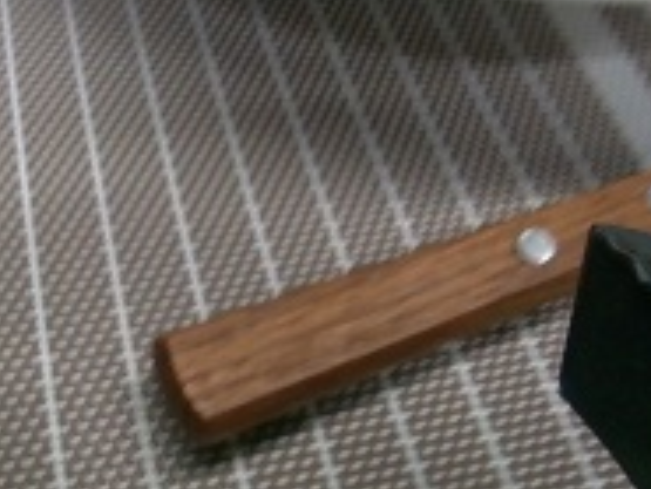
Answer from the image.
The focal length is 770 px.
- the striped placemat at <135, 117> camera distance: 140 mm
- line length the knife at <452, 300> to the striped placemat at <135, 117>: 67 mm
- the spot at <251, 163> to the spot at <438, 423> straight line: 56 mm
